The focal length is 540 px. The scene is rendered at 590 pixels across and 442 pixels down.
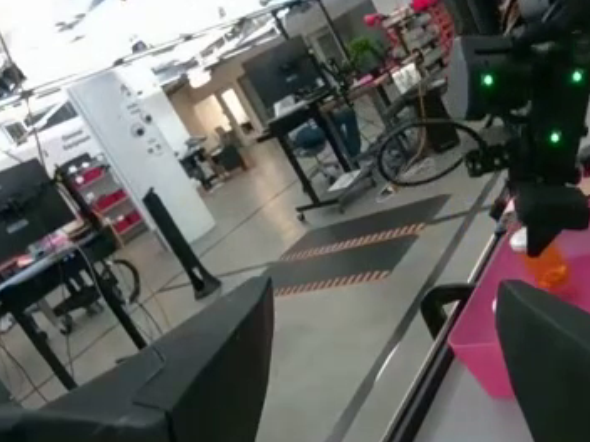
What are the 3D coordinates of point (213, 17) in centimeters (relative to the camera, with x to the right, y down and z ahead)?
(-72.5, -184.1, 491.2)

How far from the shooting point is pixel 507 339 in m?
0.10

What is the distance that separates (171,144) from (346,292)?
2.86m

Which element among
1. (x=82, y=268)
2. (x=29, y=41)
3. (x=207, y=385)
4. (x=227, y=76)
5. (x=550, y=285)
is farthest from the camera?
(x=227, y=76)

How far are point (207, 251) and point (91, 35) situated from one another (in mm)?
2143

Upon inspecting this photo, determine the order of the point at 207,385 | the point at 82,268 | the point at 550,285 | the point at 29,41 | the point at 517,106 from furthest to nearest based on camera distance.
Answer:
the point at 29,41 → the point at 82,268 → the point at 550,285 → the point at 517,106 → the point at 207,385

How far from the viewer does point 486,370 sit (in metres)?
0.48

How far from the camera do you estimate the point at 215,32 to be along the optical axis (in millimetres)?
5108

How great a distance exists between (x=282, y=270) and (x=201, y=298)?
64.6cm

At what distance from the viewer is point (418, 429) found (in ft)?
1.69

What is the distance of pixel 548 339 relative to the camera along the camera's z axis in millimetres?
82

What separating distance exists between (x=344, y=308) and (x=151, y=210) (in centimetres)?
192.7

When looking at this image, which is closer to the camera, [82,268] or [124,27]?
[82,268]

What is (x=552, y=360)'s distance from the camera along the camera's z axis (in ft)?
0.27

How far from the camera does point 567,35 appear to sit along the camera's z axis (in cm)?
44.3

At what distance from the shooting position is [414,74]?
4144mm

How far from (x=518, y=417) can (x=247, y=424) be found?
44.2cm

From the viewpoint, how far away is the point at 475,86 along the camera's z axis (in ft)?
1.49

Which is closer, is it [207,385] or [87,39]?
[207,385]

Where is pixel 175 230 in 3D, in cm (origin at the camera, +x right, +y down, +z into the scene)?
(-88.6, 6.6, 415.2)

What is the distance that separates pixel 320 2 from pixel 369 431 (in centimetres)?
396.9

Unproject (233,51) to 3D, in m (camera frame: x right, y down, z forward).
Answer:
(-0.576, -1.631, 5.209)

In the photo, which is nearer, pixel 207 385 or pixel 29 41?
pixel 207 385
